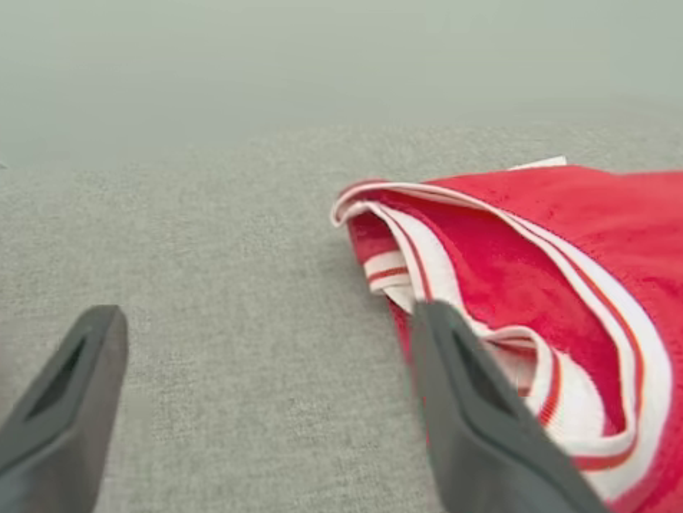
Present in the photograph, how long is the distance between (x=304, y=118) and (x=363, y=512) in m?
0.627

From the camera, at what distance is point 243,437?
0.226 meters

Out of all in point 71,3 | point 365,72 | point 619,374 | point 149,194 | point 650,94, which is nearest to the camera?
point 619,374

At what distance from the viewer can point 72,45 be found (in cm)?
68.5

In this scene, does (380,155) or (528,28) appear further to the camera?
(528,28)

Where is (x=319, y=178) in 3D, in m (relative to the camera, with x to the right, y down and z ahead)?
(-0.013, -0.041, 0.382)

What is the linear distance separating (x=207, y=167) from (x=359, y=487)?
9.46 inches

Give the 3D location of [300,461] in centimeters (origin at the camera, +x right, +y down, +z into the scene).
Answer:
(-1.3, 6.4, 22.0)

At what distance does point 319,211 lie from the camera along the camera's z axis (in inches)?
13.69

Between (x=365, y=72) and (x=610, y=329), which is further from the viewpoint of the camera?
(x=365, y=72)

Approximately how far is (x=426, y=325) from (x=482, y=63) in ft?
2.490

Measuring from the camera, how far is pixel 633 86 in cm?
87.7

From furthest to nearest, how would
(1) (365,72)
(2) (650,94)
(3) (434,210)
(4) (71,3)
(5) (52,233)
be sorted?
(2) (650,94), (1) (365,72), (4) (71,3), (5) (52,233), (3) (434,210)

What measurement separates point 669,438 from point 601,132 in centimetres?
28.0

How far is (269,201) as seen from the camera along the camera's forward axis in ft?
1.172

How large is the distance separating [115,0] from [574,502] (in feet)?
2.303

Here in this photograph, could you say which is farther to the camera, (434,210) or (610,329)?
(434,210)

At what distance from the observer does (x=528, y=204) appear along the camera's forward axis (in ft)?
0.952

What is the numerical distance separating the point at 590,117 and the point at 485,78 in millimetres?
373

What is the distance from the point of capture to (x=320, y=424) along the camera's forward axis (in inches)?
9.16

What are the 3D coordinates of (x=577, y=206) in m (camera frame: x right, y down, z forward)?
(0.089, -0.019, 0.287)

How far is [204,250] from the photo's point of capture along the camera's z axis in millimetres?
317

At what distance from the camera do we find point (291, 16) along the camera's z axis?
0.729 meters
